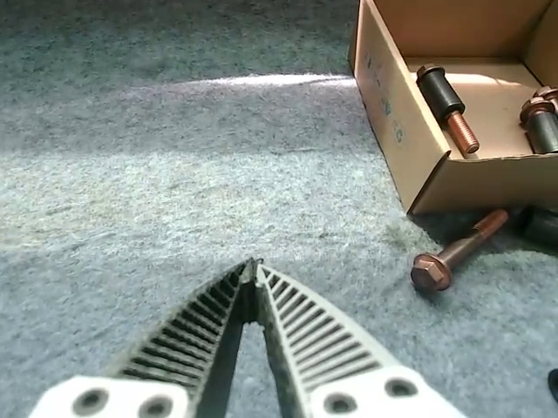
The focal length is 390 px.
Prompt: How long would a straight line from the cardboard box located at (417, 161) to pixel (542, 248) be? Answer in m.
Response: around 0.087 m

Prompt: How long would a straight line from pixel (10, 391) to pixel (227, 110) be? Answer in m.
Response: around 0.191 m

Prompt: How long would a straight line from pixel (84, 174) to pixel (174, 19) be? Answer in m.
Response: around 0.170 m

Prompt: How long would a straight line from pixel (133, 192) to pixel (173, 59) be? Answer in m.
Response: around 0.125 m

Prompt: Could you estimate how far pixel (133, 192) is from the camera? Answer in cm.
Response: around 22.0 cm

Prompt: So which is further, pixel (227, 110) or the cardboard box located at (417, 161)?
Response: pixel (227, 110)

